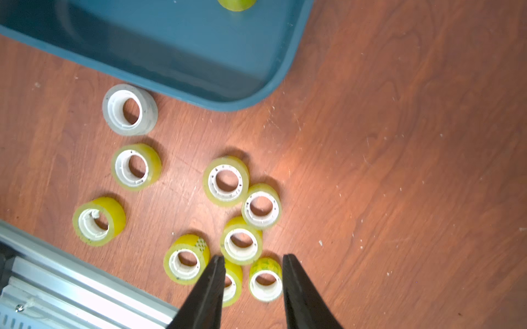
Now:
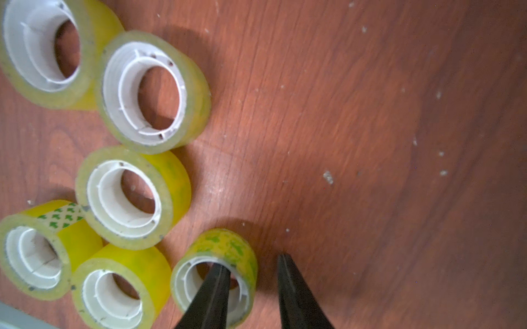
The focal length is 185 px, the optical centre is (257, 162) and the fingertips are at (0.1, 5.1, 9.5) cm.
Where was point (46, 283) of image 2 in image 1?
[184, 276]
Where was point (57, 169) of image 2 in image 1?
[195, 220]
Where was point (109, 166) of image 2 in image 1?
[237, 230]
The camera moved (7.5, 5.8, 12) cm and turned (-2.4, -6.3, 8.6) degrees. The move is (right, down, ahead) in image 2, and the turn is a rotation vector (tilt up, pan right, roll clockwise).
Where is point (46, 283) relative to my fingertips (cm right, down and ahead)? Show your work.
Match in image 1: (184, 276)
Lens distortion: small
Corrected for the turn = (184, 276) rotated by (2.4, 6.3, -8.6) degrees = (224, 270)
Shift in x = 224 - 46 = 178 px
Pixels from centre = 224 - 257 = -33 px
Depth = (focal length × move right - pixels from centre × move ahead) / shift = (185 × 7.5 - (-33) × 12) / 178 = (1387.5 - (-396)) / 178 = 1783.5 / 178 = 10.0 cm
Right of the camera ≈ -11.4 cm
Down from the camera ≈ 6.1 cm
Offset = (right, down, depth) - fingertips = (-11.4, 6.1, 10.0) - (0.1, 5.1, 9.5) = (-11.5, 1.0, 0.5) cm
If I closed now, would that point be between the fingertips? no
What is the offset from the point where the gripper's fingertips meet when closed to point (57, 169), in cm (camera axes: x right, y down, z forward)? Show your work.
Match in image 1: (195, 220)
Lens distortion: small
Corrected for the turn = (195, 220) rotated by (2.4, 6.3, -8.6) degrees = (226, 217)
Shift in x = 226 - 57 = 169 px
Pixels from centre = 226 - 257 = -31 px
Depth = (focal length × move right - pixels from centre × move ahead) / shift = (185 × 7.5 - (-31) × 12) / 169 = (1387.5 - (-372)) / 169 = 1759.5 / 169 = 10.4 cm
Right of the camera = (x - centre x) × depth / focal length = (57 - 257) × 10.4 / 185 = -11.2 cm
Down from the camera = (y - centre y) × depth / focal length = (169 - 162) × 10.4 / 185 = 0.4 cm
Offset = (right, down, depth) - fingertips = (-11.2, 0.4, 10.4) - (0.1, 5.1, 9.5) = (-11.3, -4.7, 0.9) cm
If I closed now, would that point be between the fingertips? no
